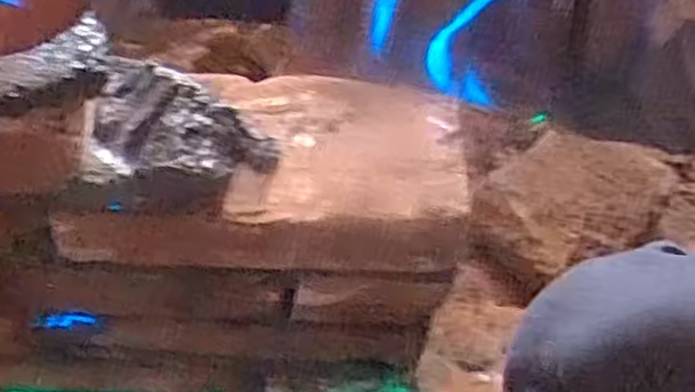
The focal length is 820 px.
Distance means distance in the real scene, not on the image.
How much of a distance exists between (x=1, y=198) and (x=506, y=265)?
22.29 inches

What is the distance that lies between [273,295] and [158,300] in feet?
0.243

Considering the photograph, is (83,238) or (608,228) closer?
(83,238)

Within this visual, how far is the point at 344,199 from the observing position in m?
0.459

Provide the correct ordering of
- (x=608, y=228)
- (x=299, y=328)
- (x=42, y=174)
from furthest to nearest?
(x=608, y=228)
(x=299, y=328)
(x=42, y=174)

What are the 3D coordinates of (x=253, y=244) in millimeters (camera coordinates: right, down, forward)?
(-53, 27, 464)

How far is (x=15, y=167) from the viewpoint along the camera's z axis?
1.326 ft

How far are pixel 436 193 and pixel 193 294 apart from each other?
6.55 inches

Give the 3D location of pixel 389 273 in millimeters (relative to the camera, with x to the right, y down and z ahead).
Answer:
(24, 46, 494)

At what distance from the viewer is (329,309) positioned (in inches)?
20.71

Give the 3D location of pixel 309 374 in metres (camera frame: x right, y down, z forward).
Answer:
(-0.029, 0.132, 0.612)

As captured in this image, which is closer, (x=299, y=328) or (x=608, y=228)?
(x=299, y=328)

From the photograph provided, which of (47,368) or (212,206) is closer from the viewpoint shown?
(212,206)

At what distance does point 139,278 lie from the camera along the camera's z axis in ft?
1.626

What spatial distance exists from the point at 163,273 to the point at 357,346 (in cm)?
15.3

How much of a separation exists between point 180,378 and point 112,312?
0.112 metres

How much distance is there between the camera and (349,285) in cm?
50.3

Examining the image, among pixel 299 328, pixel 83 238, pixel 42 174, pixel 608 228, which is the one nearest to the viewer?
pixel 42 174

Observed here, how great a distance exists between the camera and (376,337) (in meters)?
0.561

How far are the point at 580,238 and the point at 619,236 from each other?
50 mm

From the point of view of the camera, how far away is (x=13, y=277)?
49.3 centimetres

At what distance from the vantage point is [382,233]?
46.1cm

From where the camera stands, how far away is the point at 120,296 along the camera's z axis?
0.515 m
